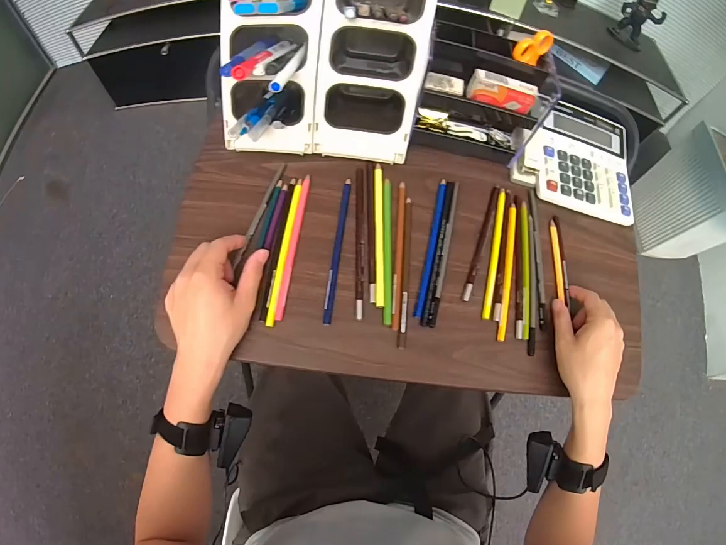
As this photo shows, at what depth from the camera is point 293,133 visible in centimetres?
41.4

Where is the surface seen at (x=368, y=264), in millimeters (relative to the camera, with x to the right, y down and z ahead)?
(5, -9, 406)

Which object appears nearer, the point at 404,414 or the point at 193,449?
the point at 193,449

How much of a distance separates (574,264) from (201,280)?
0.410 meters

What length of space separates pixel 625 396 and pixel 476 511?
275 mm

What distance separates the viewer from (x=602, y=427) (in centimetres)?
31.5

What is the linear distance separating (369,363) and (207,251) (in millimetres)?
195

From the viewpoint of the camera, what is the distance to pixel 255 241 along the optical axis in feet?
1.321

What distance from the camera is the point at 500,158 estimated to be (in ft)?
1.524

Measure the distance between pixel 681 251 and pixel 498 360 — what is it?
1511mm

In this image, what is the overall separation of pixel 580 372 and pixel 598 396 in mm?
33

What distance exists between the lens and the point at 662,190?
1162mm

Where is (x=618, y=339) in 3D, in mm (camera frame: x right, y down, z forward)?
(268, 61, 335)

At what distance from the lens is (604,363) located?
1.061 ft

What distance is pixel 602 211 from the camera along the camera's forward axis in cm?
43.2

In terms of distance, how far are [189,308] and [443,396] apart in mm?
409

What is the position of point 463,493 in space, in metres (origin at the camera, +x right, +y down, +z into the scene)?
(0.151, 0.319, 0.486)

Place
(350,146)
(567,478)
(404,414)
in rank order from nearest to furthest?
1. (567,478)
2. (350,146)
3. (404,414)

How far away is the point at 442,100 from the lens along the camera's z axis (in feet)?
1.545

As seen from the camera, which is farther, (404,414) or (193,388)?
(404,414)

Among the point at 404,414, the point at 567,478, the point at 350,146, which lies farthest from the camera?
the point at 404,414

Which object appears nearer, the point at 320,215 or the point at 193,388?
the point at 193,388

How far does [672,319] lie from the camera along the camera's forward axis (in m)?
1.261
